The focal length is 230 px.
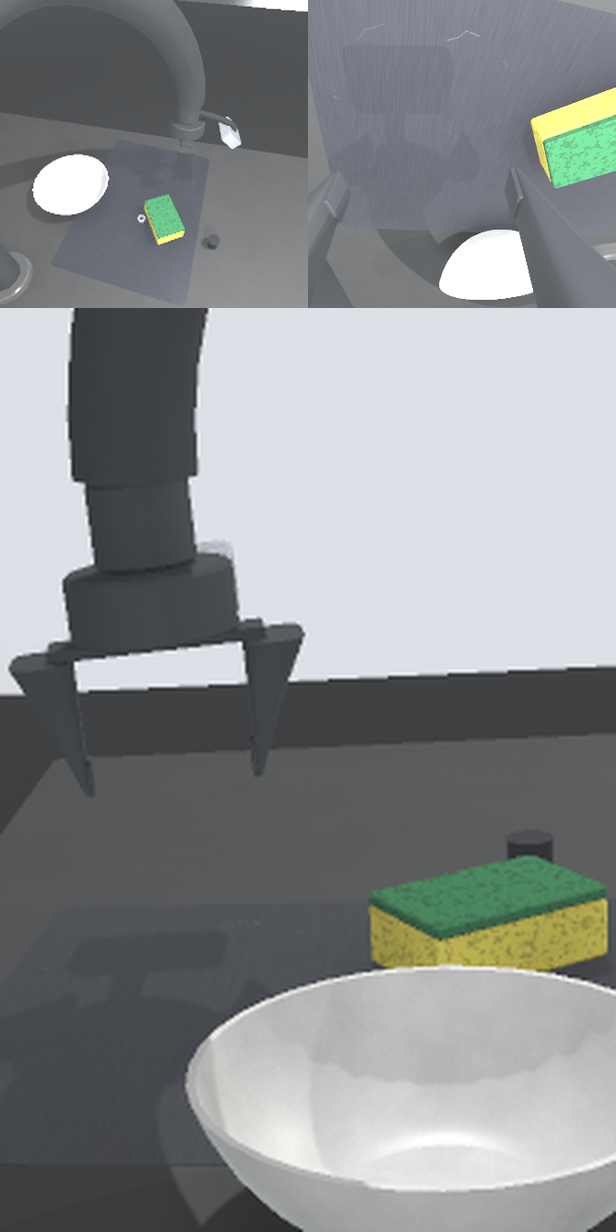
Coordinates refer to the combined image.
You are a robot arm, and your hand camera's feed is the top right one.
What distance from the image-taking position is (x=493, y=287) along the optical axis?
0.38 metres

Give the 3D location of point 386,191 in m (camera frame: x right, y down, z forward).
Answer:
(-0.083, 0.042, 0.245)

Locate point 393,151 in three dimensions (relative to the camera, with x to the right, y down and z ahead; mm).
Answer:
(-64, -2, 206)

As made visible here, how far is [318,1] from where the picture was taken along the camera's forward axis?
0.12 meters

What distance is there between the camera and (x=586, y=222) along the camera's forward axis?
33.9 centimetres

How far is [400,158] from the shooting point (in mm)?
214

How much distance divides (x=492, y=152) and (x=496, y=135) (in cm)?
2.1

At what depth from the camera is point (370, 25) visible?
0.439 ft

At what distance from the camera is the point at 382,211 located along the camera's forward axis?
10.65 inches

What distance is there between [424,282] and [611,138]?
42.1cm

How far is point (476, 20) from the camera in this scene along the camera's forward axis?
14.0cm

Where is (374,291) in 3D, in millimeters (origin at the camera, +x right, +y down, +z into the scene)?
(-182, 283, 462)

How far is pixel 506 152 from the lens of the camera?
0.22 meters

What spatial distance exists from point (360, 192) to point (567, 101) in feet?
0.73

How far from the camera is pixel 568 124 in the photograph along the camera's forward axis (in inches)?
6.99

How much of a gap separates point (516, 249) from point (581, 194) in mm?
106
